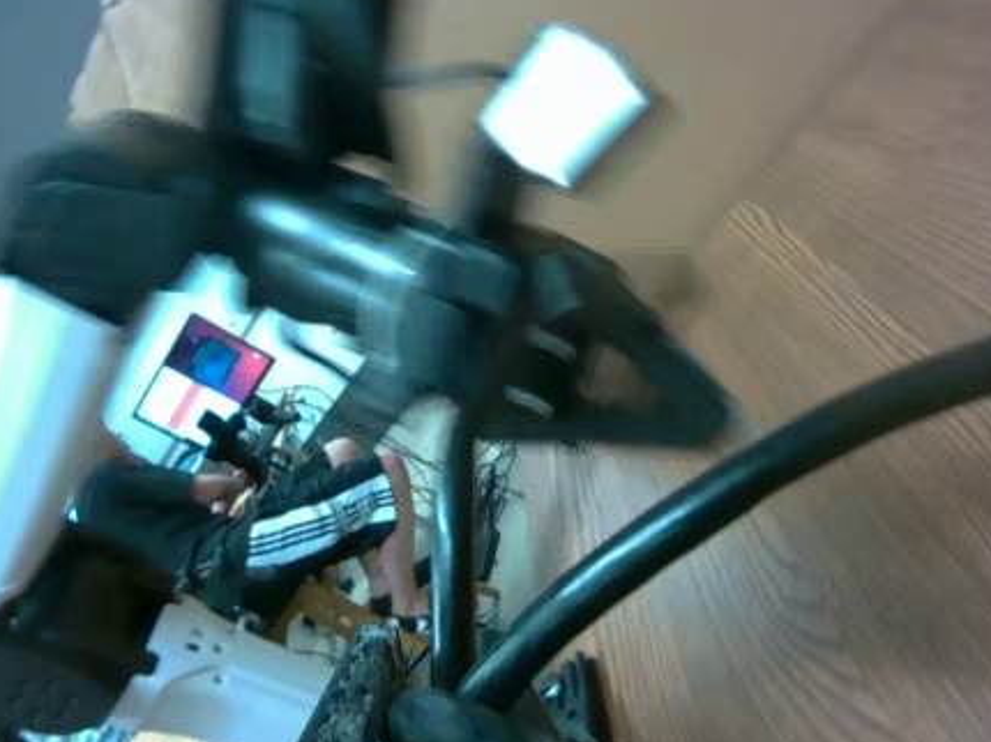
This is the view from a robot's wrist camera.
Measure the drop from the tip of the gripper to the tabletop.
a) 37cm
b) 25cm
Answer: a
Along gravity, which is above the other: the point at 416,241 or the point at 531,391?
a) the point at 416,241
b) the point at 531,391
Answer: a
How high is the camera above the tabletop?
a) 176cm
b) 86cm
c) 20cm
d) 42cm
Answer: d
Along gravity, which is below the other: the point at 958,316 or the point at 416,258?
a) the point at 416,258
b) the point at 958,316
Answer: b
